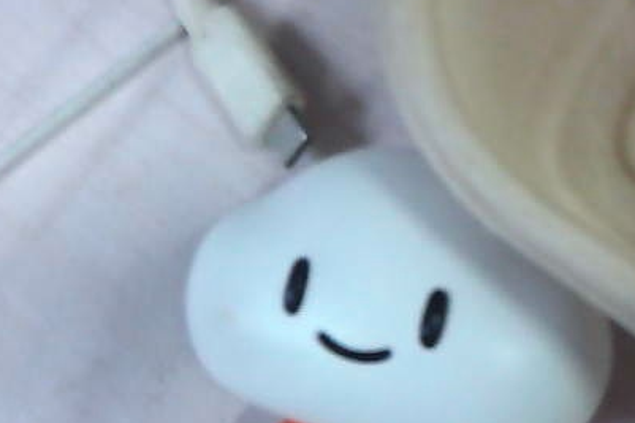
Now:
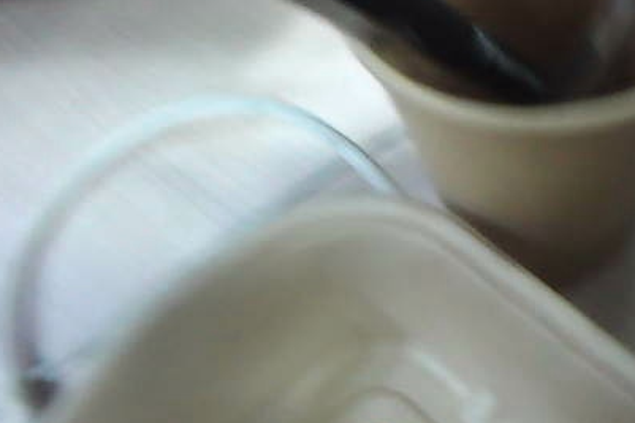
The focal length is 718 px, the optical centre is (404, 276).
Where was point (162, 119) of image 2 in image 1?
out of view
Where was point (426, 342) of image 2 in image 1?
out of view
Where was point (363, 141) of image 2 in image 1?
out of view
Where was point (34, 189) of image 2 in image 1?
out of view
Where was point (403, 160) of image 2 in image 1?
out of view
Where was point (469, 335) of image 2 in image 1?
out of view
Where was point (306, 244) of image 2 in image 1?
out of view
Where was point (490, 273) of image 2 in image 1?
out of view
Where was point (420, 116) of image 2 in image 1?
out of view
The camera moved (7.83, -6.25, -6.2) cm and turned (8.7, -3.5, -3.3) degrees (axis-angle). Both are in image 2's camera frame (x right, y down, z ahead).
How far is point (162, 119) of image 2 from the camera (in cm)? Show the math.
Same point in image 1: out of view, so can't triangulate
Depth by eye ≈ 23.9 cm
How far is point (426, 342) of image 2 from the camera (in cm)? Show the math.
Same point in image 1: out of view, so can't triangulate
Depth by eye ≈ 18.2 cm
